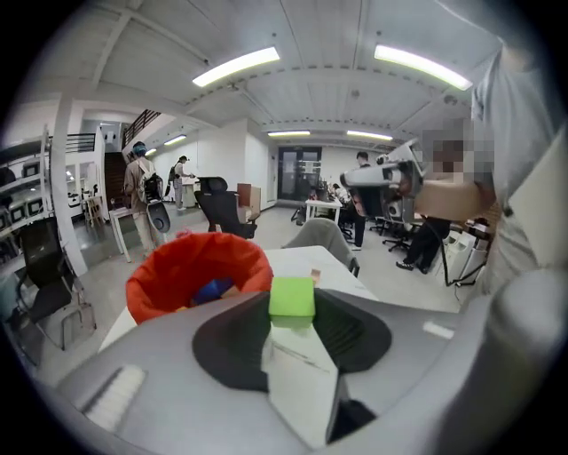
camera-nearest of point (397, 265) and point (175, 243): Point (175, 243).
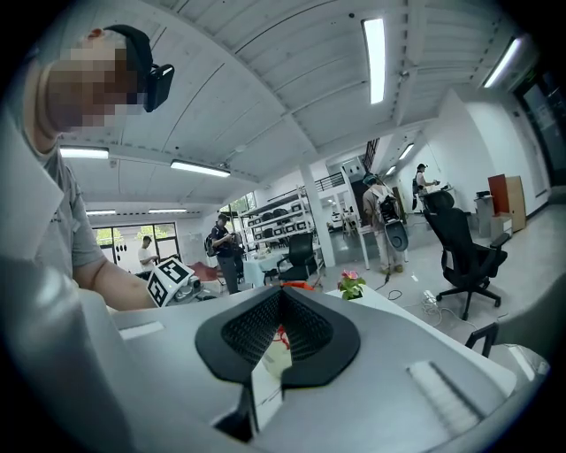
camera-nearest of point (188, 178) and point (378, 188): Point (378, 188).
